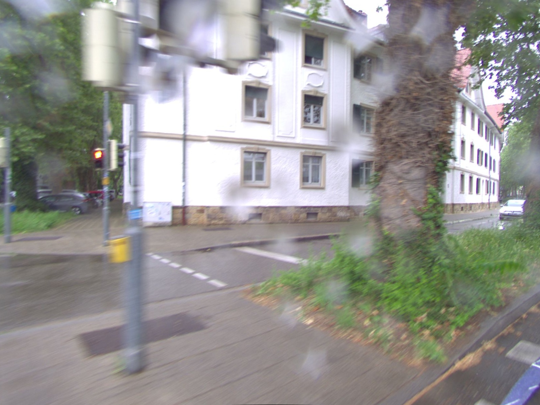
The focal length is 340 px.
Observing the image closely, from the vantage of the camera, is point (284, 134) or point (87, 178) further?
point (87, 178)

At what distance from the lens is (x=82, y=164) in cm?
3598

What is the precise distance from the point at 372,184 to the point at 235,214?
10805 millimetres

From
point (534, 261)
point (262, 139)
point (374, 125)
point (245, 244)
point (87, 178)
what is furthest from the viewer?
point (87, 178)

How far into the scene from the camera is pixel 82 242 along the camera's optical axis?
10.7 meters

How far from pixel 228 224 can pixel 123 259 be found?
7.09 meters

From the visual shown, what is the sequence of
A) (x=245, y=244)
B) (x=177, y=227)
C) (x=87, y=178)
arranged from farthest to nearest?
1. (x=87, y=178)
2. (x=177, y=227)
3. (x=245, y=244)

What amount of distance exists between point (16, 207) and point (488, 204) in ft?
141

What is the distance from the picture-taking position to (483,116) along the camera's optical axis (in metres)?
34.8

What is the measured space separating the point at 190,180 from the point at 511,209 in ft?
74.1

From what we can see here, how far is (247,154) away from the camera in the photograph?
53.3ft

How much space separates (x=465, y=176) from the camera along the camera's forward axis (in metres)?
30.1

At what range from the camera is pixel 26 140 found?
62.6 feet

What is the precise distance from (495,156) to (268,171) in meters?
39.0

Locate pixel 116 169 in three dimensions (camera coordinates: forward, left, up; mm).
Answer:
(10373, 4718, 989)

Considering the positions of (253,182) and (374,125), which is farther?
(253,182)

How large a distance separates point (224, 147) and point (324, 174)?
5436 mm

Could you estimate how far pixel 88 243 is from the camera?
34.9 feet

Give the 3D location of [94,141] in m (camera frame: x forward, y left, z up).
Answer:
(44.97, 23.44, 7.82)

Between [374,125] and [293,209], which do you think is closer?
[374,125]

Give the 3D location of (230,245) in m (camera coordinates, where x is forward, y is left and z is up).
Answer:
(10.64, 1.25, -1.32)

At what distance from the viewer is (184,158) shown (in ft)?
48.3

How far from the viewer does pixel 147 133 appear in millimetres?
14148
